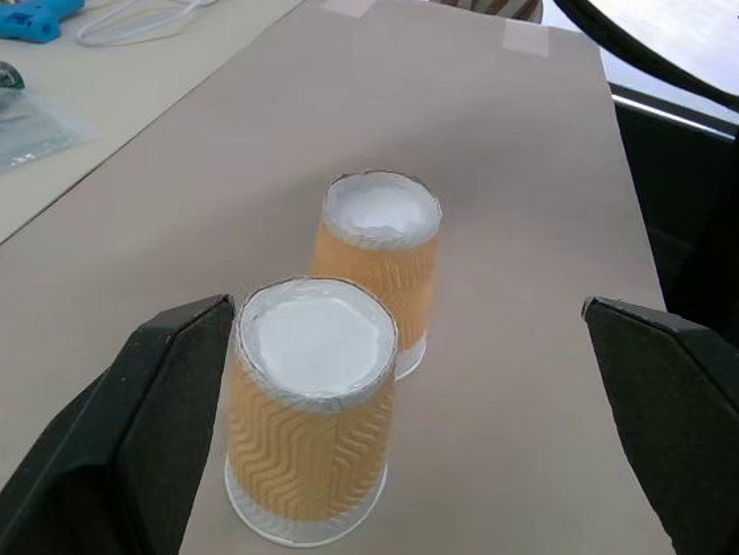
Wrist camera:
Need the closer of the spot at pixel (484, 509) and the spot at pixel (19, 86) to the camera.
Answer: spot at pixel (484, 509)
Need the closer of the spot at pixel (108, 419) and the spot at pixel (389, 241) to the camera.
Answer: spot at pixel (108, 419)
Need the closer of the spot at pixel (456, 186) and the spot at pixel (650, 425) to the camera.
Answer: spot at pixel (650, 425)
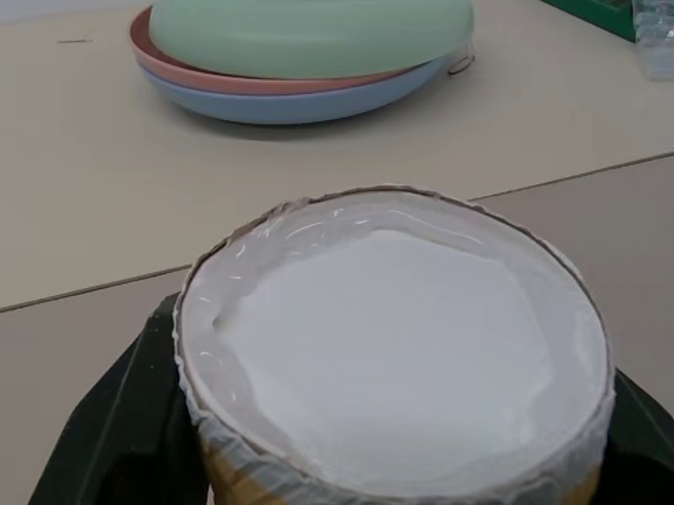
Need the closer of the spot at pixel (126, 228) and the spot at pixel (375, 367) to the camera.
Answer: spot at pixel (375, 367)
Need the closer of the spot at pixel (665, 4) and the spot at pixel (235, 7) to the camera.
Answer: spot at pixel (235, 7)
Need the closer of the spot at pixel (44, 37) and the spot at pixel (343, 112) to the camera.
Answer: spot at pixel (343, 112)
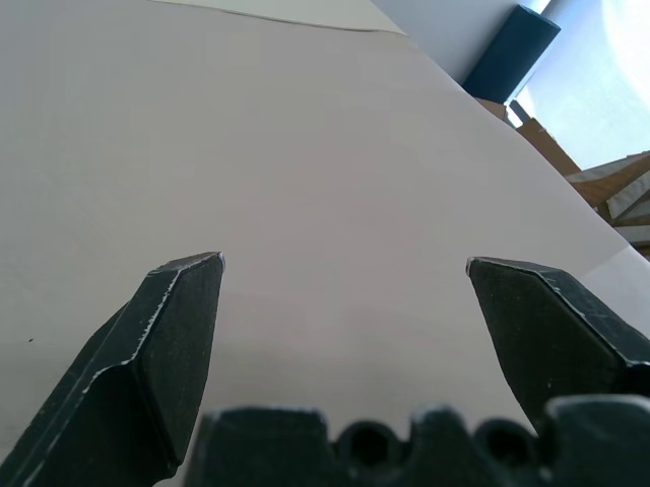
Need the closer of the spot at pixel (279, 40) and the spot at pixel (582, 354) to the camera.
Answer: spot at pixel (582, 354)
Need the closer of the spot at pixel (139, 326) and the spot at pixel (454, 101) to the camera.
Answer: spot at pixel (139, 326)
